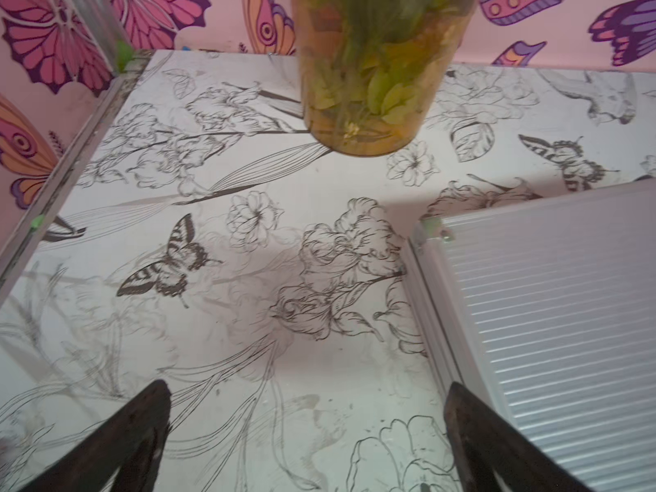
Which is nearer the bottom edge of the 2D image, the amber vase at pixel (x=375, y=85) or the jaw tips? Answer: The jaw tips
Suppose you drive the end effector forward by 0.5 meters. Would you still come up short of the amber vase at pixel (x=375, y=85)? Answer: No
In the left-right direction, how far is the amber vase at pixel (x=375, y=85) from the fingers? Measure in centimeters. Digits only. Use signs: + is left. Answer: -6.0
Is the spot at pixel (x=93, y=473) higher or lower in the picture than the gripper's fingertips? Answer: Lower
